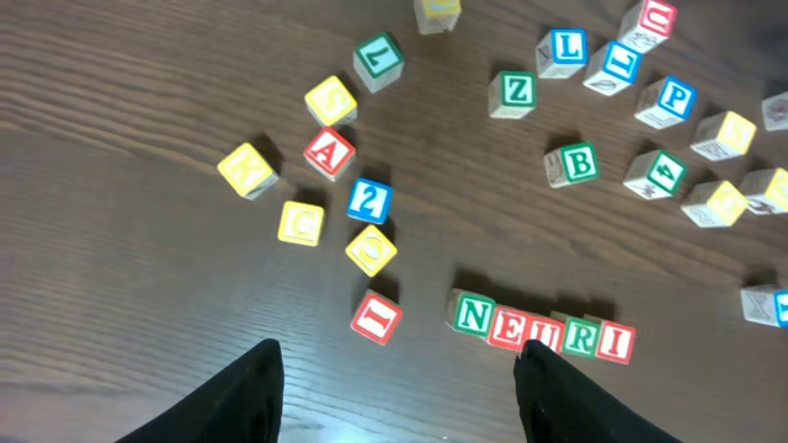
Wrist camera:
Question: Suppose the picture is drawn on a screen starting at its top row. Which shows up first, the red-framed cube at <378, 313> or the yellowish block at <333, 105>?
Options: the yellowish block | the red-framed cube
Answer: the yellowish block

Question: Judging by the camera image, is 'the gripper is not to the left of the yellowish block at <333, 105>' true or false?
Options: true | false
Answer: true

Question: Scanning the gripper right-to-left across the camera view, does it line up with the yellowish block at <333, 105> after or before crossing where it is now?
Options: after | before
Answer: after

